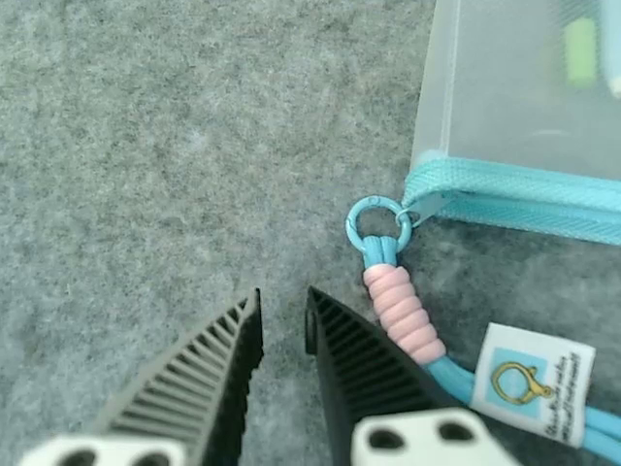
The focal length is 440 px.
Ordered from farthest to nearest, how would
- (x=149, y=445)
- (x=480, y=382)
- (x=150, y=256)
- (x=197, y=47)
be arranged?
1. (x=197, y=47)
2. (x=150, y=256)
3. (x=480, y=382)
4. (x=149, y=445)

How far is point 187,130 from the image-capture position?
0.175m

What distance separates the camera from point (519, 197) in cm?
13.6

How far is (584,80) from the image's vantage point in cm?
17.1

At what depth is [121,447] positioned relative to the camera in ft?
0.234

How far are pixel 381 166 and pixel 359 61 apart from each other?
4.7cm

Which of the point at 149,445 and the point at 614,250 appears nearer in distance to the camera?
the point at 149,445

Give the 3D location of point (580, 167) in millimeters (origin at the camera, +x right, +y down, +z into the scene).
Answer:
(100, -24, 162)

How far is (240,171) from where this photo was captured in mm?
169

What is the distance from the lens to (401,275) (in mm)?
147

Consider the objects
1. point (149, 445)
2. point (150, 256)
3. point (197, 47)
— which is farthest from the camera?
point (197, 47)

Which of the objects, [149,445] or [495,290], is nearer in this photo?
[149,445]

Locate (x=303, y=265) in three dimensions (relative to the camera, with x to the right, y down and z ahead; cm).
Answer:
(-0.2, 1.2, 15.8)

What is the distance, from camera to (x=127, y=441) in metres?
0.073

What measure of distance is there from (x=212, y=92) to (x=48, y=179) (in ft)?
0.240

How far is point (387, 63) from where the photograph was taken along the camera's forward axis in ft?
0.583

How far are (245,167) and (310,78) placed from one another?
4.6 centimetres

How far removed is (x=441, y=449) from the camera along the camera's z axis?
0.232ft

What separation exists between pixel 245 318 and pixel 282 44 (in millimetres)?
123

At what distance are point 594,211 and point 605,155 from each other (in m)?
0.035

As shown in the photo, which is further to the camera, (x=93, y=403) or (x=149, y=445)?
(x=93, y=403)

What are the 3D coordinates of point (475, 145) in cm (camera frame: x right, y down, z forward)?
(6.3, -3.3, 16.7)
